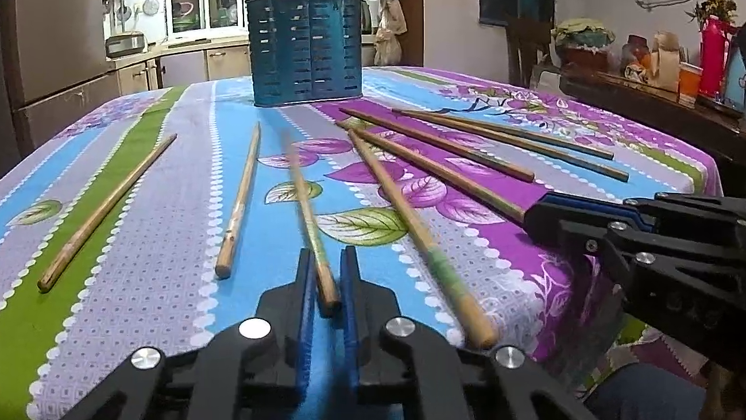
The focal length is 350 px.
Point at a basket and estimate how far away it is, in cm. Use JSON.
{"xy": [305, 38], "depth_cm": 41.1}
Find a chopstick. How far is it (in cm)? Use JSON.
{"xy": [92, 222], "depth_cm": 16.3}
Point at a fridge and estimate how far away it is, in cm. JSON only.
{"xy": [31, 90], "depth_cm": 54.7}
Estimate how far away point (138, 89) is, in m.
1.71
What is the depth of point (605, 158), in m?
0.23
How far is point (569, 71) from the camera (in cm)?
93.5
